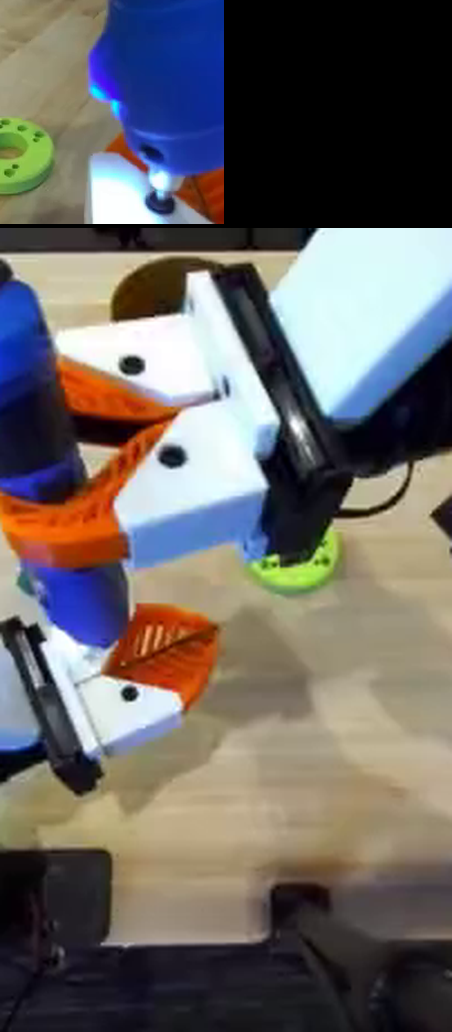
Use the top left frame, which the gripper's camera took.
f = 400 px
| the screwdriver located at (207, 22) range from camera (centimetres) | 10.6 |
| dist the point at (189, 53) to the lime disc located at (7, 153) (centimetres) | 30.6 |
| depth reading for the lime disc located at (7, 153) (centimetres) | 38.5 |
